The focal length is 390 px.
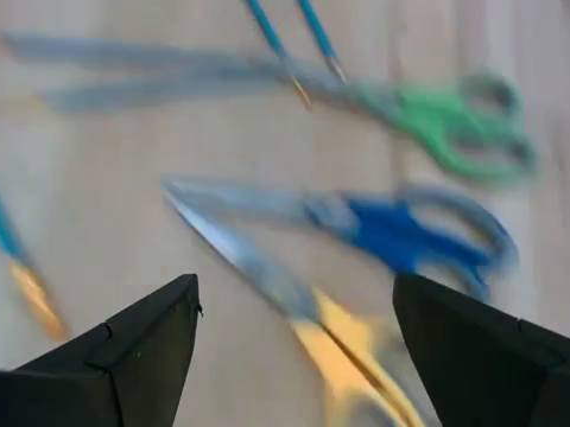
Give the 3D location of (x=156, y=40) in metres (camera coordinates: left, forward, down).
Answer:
(0.077, 0.225, -0.103)

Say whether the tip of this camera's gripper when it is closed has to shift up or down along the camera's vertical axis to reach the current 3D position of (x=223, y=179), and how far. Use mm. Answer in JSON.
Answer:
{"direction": "up", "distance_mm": 39}

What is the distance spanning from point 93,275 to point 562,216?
0.932 feet

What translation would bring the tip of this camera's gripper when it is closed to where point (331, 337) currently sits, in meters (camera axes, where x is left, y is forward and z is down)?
(-0.021, 0.088, 0.043)

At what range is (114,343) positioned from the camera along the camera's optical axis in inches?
2.53

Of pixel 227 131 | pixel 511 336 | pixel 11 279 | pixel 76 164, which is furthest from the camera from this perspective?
pixel 227 131

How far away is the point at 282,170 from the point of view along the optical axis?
8.70 inches

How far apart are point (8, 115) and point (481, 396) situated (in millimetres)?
234

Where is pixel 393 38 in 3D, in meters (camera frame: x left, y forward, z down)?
(-0.073, 0.267, -0.119)

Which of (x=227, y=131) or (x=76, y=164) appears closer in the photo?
(x=76, y=164)

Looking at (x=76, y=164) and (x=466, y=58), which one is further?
(x=466, y=58)

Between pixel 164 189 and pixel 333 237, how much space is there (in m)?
0.096

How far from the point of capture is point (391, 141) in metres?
0.243

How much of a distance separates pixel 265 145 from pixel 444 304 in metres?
0.158

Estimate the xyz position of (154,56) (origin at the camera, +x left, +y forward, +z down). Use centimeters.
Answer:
(7.7, 22.2, -9.3)

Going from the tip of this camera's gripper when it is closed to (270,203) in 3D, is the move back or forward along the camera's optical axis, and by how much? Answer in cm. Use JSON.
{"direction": "forward", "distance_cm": 9.9}

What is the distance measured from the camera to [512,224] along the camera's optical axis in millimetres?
247

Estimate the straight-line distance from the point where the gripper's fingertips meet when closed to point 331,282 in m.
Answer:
0.104

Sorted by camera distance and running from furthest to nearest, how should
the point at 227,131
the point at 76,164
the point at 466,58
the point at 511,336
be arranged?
the point at 466,58, the point at 227,131, the point at 76,164, the point at 511,336

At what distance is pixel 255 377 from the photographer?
187mm

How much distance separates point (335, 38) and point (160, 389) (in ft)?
0.794

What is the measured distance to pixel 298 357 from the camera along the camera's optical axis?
7.65 inches

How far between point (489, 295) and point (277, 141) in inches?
6.00

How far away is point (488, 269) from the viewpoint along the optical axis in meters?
0.228

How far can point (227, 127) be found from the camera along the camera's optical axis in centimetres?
22.0

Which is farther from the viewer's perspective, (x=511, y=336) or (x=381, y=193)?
(x=381, y=193)

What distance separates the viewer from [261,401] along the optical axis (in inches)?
7.27
